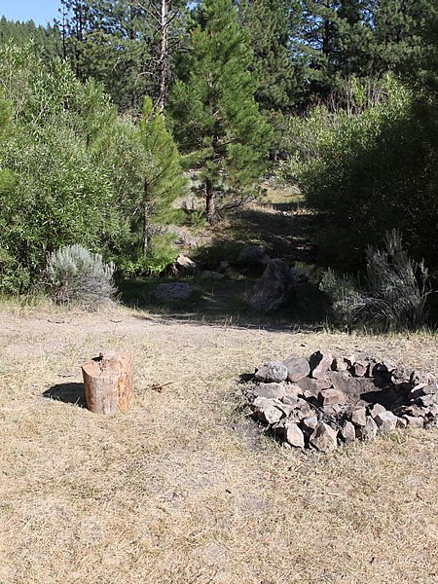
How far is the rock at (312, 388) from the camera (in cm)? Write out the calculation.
Endpoints: (293, 384), (330, 385)
Actual size: about 31.9 cm
Size in the image = sqrt((330 - 293)^2 + (385 - 384)^2) = 37 px
Focal length: about 590 px
Depth = focal length * actual size / size in the image = 590 * 31.9 / 37 = 508.7 cm
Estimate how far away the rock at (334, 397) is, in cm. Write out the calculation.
Endpoints: (318, 397), (346, 395)
Actual size: about 23.2 cm
Size in the image = sqrt((346 - 318)^2 + (397 - 395)^2) = 28 px
Depth = focal length * actual size / size in the image = 590 * 23.2 / 28 = 488.9 cm
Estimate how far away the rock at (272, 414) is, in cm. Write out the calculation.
Endpoints: (256, 414), (284, 414)
Actual size: about 20.4 cm
Size in the image = 284 - 256 = 28 px
Depth = focal length * actual size / size in the image = 590 * 20.4 / 28 = 429.9 cm
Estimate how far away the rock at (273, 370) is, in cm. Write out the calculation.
Endpoints: (254, 372), (288, 372)
Actual size: about 29.3 cm
Size in the image = 288 - 254 = 34 px
Depth = focal length * actual size / size in the image = 590 * 29.3 / 34 = 508.4 cm
